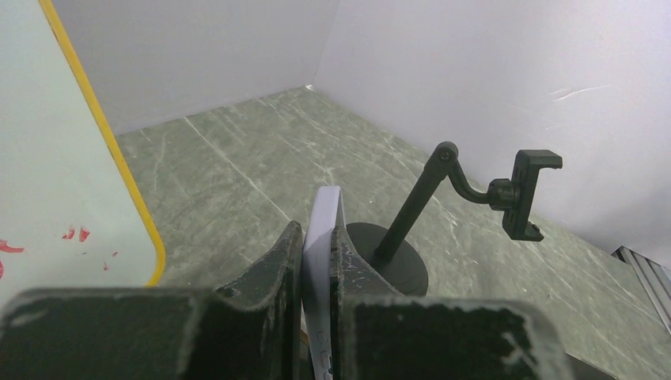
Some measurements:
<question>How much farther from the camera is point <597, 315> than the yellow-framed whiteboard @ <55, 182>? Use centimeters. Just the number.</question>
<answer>25.3</answer>
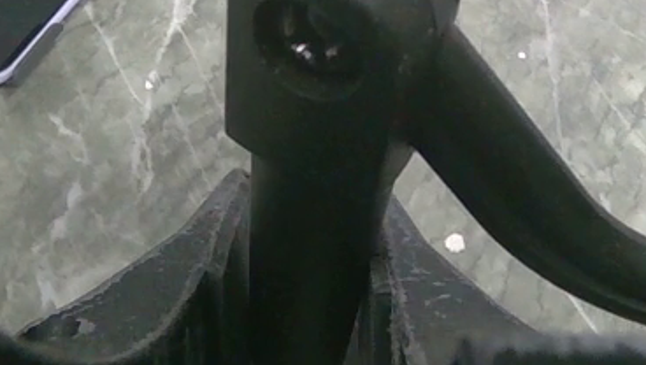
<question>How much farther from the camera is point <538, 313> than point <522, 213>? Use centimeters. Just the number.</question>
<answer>13.9</answer>
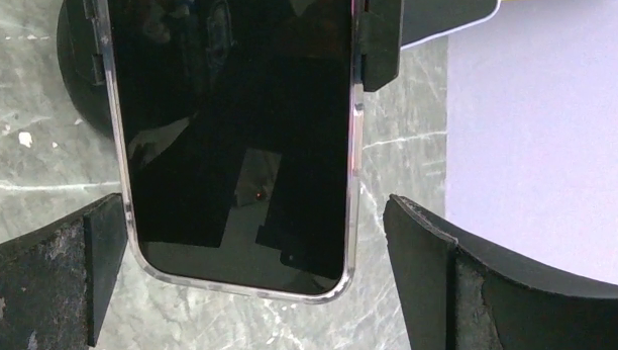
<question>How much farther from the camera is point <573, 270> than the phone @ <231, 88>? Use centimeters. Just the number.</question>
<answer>55.4</answer>
